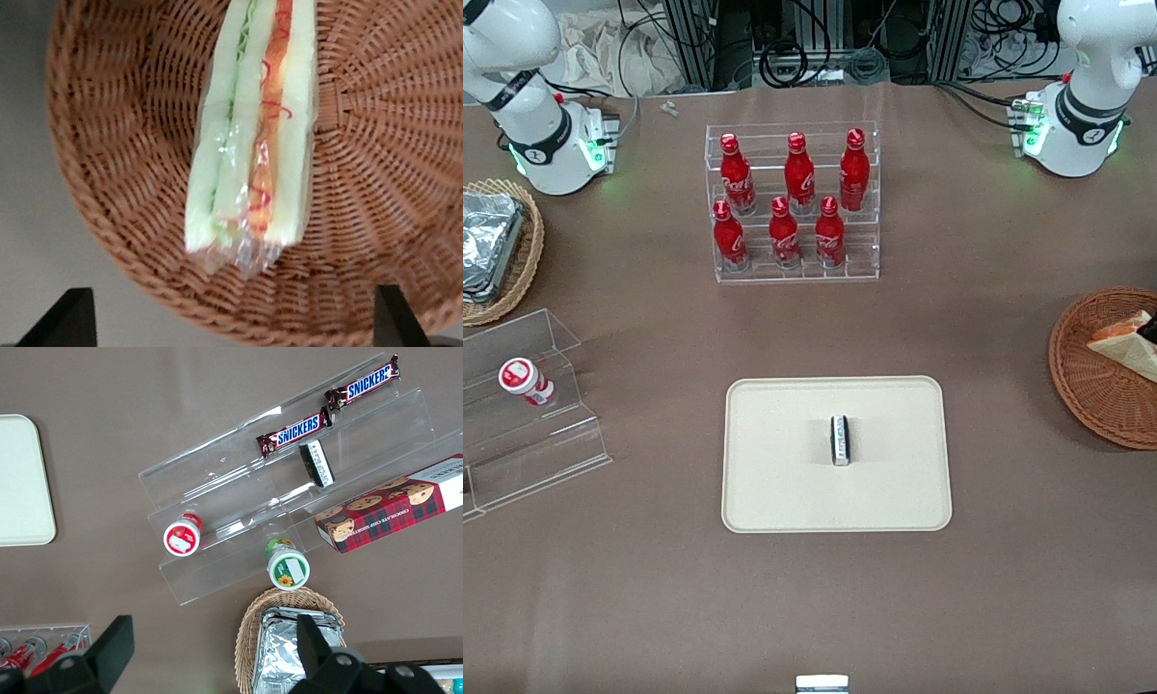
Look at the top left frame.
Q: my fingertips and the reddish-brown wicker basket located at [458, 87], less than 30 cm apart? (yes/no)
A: Yes.
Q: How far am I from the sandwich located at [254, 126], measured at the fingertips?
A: About 81 mm.
